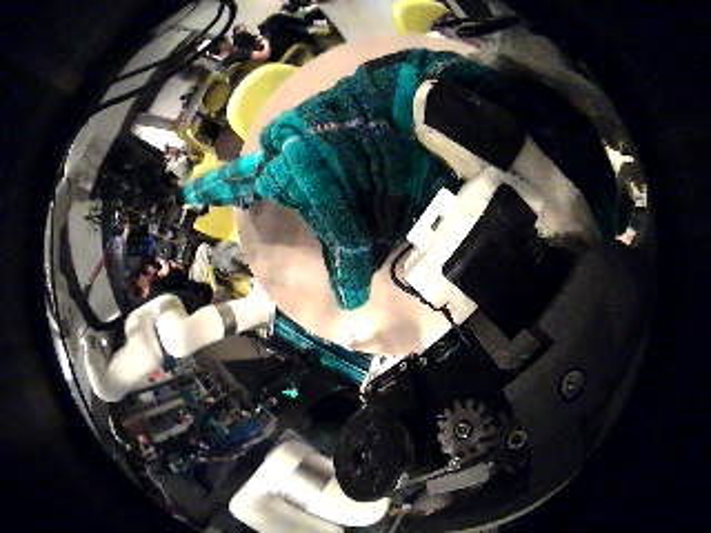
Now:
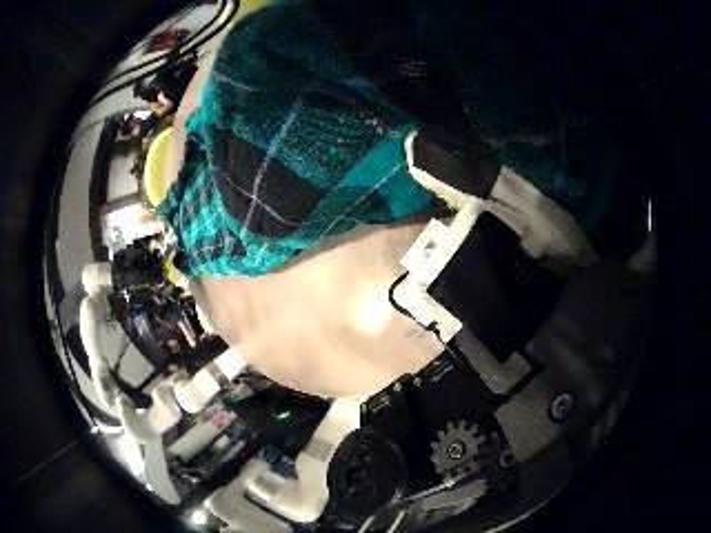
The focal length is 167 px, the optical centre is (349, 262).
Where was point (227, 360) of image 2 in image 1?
[245, 308]
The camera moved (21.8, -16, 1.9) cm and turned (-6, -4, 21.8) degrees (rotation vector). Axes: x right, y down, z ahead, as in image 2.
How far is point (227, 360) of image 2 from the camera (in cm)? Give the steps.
Match in image 1: (245, 308)
Lens distortion: too large to triangulate
Depth ≈ 45.0 cm
